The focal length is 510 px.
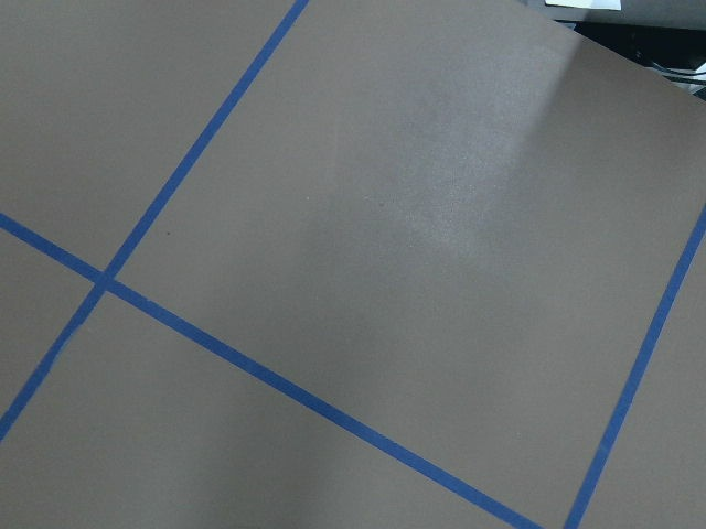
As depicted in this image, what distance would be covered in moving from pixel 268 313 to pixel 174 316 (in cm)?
7.3

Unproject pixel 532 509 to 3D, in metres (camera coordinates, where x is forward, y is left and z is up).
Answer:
(0.383, -0.135, -0.187)

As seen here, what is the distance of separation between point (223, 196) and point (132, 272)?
0.306ft

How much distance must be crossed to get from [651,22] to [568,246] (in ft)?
0.919

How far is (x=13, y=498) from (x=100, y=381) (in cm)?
9.9

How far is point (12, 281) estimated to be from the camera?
39.5 cm

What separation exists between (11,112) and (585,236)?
0.492m

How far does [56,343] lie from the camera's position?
0.388 m

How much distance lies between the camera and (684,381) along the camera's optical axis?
0.409 m

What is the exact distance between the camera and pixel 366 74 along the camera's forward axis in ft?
1.474

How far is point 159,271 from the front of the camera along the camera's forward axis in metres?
0.403

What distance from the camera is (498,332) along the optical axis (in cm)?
40.9

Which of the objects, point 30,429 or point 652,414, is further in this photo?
point 652,414

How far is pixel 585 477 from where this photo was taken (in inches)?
15.35

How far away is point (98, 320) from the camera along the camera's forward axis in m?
0.393

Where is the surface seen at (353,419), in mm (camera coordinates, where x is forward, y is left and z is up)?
(389, 0, -120)

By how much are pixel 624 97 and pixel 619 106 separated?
11 mm

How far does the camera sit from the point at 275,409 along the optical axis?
0.387 m

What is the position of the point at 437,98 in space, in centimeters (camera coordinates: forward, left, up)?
(44.8, -7.4, 14.5)

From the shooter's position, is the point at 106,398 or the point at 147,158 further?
the point at 147,158
